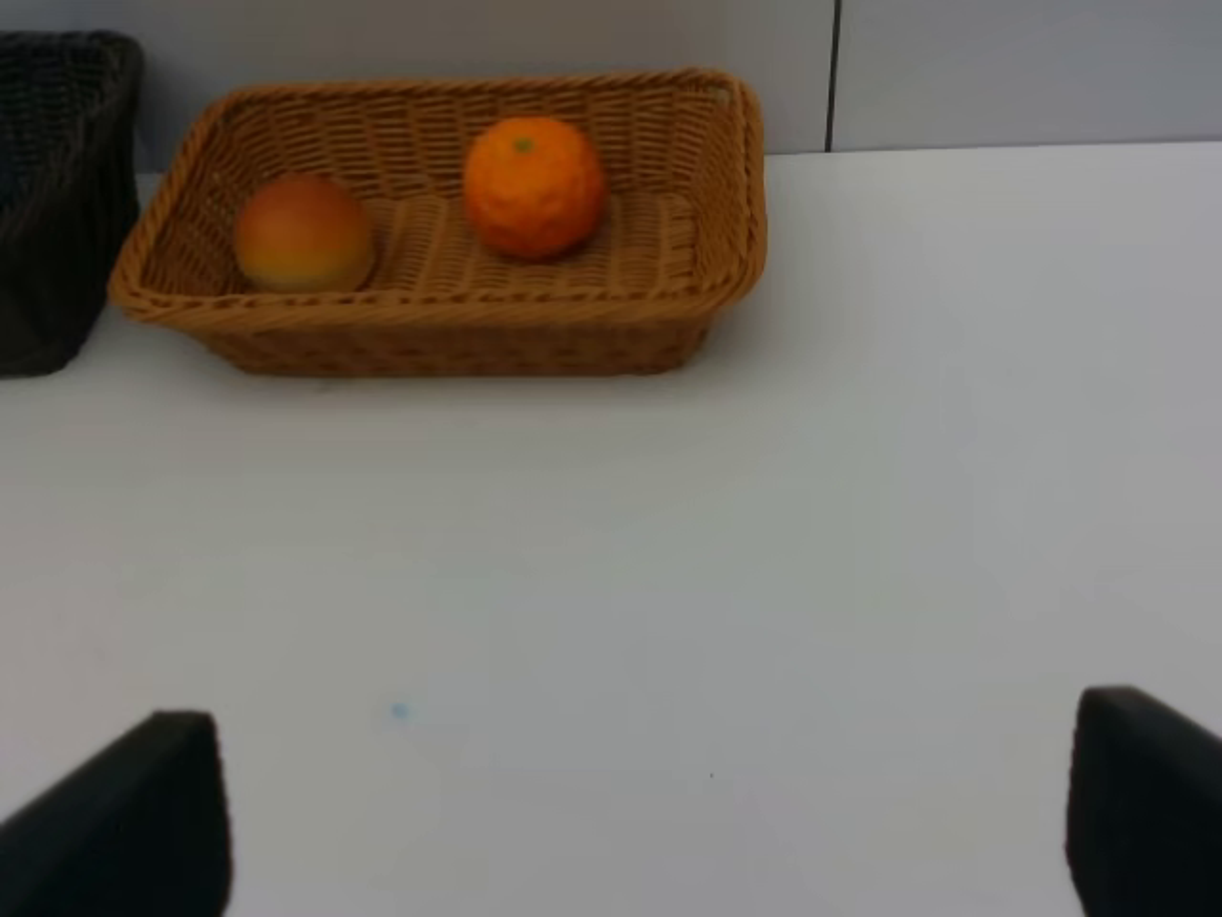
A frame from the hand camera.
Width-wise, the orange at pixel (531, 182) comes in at 69 mm.
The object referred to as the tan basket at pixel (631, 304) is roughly 287 mm long.
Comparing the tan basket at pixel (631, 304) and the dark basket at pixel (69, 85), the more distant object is the dark basket.
